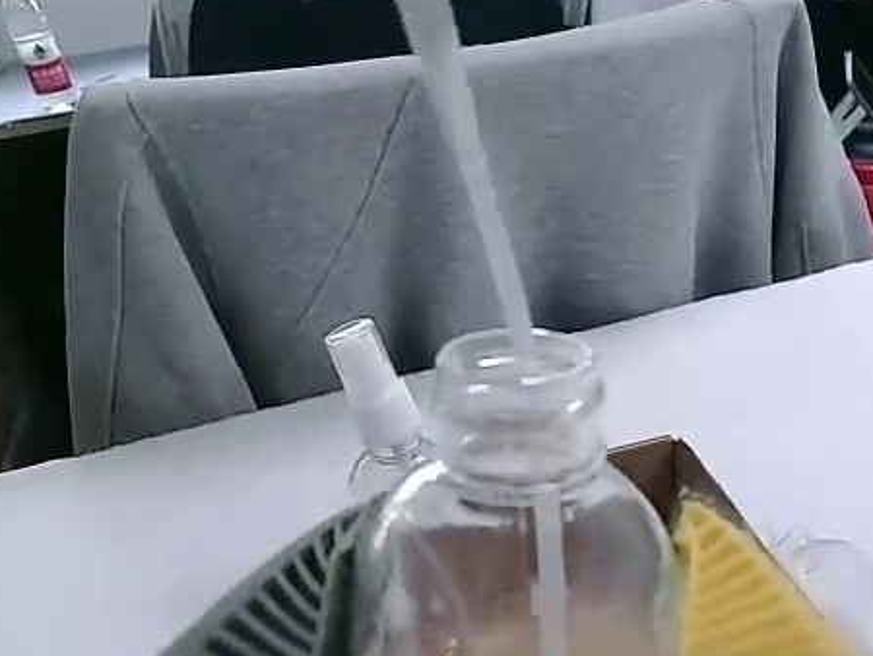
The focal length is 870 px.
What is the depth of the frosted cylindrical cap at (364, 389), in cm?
32.6
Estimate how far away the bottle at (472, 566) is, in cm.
10.5
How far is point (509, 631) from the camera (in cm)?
10.2
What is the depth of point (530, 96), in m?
0.55
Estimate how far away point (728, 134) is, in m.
0.59
